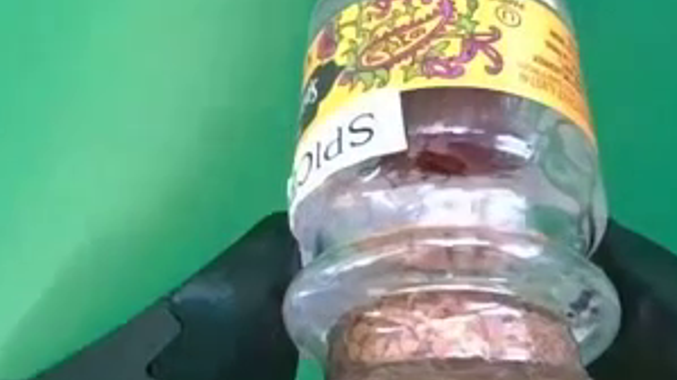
What is the direct line distance between point (657,191) and point (216,145) (cm)? 13.2cm.
Determine whether point (530,66) or point (660,82) is closer to the camera. Point (530,66).
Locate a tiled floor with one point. No tiled floor in this image.
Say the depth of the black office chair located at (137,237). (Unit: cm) No black office chair in this image.
Is a stopper visible? (Y/N) Y.
